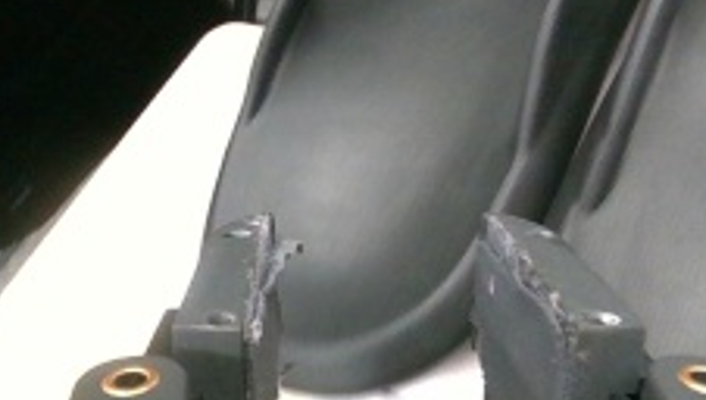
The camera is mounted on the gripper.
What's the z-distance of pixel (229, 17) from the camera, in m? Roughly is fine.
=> It's 1.58 m away.
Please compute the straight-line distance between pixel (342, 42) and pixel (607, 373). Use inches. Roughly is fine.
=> Somewhere around 6 in.
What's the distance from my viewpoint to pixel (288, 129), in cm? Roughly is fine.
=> That's 20 cm.
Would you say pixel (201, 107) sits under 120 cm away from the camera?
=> yep
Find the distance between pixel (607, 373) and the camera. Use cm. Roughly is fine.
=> Around 7 cm.
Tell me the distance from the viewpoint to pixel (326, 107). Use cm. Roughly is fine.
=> I'd estimate 20 cm.
